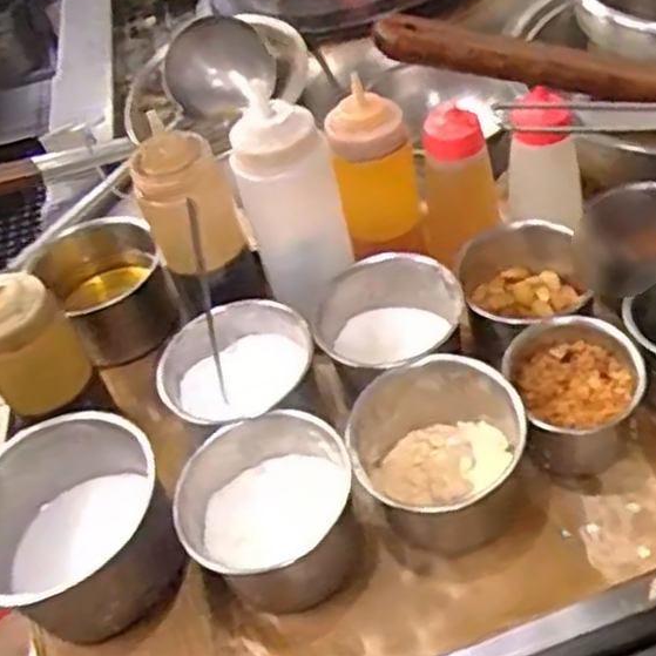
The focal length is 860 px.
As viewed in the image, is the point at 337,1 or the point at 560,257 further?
the point at 337,1

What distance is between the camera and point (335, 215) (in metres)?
0.716

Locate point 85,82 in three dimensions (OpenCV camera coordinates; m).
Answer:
(-0.413, -0.422, 1.487)

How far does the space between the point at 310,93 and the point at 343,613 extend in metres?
0.717

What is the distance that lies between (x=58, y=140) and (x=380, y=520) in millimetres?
634

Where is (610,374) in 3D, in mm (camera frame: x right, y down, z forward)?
(212, 35, 632)

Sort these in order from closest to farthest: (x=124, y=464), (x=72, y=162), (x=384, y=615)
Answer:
(x=384, y=615) → (x=124, y=464) → (x=72, y=162)

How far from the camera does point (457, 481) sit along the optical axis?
0.665 meters

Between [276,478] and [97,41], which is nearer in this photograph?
[276,478]

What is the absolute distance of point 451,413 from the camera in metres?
0.676

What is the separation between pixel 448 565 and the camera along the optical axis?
2.078ft

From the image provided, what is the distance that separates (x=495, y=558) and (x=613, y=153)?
362 millimetres

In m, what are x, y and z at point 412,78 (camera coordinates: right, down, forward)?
(0.093, -0.276, 0.921)

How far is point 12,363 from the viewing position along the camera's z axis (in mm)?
786

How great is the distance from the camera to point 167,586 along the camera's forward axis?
65.4 cm

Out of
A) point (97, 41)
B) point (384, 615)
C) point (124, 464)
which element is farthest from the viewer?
point (97, 41)

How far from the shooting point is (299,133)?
0.638 meters

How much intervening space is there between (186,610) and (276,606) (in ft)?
0.214

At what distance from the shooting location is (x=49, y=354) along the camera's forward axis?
2.637 ft

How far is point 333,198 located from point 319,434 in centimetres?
19.1

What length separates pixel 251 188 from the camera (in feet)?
2.211

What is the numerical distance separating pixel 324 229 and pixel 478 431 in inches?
8.32
